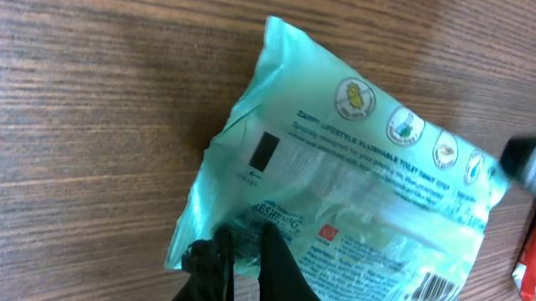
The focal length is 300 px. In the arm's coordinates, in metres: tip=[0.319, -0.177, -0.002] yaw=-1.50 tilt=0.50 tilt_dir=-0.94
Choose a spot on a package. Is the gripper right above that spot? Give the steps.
Package: pixel (377, 190)
Where the gripper would land: (245, 242)
Offset right in the picture ≈ 0.038 m
Offset up in the picture ≈ 0.016 m
Picture right, in the arm's axes = (cos(yaw), sin(yaw)) = (cos(-1.50), sin(-1.50)) = (0.071, -0.997)
Picture up, in the arm's axes = (-sin(yaw), cos(yaw)) = (0.997, 0.071)
Move = offset right × picture right + offset up × picture up = 0.038 × (0.071, -0.997) + 0.016 × (0.997, 0.071) = (0.019, -0.037) m
Target = tip + move = (0.319, -0.177) + (0.019, -0.037) = (0.338, -0.214) m
Distance to move = √(0.019² + (-0.037)²) = 0.042 m
Lined up (within 0.02 m)? 0.042 ≥ 0.02, so no
